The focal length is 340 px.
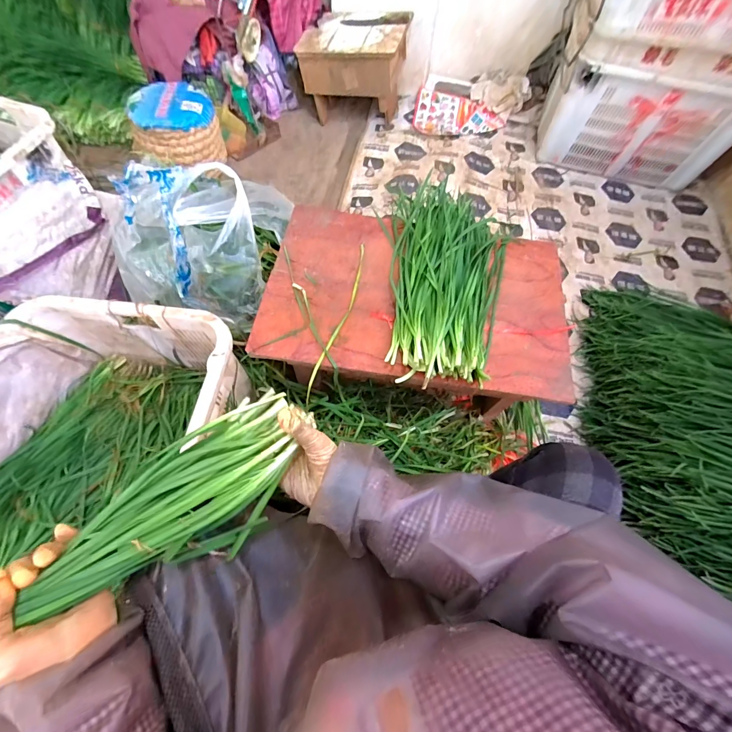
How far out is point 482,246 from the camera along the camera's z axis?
2.345ft

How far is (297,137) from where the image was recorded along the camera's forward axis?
137.6 centimetres

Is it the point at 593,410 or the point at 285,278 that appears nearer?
the point at 285,278

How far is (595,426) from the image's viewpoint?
89.2cm

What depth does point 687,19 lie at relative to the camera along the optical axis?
2.871 ft

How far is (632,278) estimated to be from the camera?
1.102 m

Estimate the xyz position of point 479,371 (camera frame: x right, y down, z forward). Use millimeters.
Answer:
(191, 10, 573)

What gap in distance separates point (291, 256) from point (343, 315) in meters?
0.179

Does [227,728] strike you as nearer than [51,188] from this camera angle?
Yes

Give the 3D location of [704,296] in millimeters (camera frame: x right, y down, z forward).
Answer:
(1054, -218, 1066)

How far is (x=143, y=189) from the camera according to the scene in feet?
2.400

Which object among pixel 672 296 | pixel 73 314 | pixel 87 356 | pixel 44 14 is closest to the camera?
pixel 73 314

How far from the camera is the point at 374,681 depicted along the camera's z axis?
0.241 meters

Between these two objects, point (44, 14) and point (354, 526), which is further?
point (44, 14)

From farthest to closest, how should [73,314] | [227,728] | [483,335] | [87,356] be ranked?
[87,356]
[73,314]
[483,335]
[227,728]

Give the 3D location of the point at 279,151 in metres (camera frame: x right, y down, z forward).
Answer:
(-0.343, -0.855, 1.361)

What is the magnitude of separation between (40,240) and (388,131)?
117.7 centimetres

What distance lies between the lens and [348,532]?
1.177ft

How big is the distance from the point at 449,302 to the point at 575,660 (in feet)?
1.620

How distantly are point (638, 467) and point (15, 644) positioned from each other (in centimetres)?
99.9

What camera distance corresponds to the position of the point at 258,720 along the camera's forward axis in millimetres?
313

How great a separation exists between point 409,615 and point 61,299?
2.669ft

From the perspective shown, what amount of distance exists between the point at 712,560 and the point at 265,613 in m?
0.815
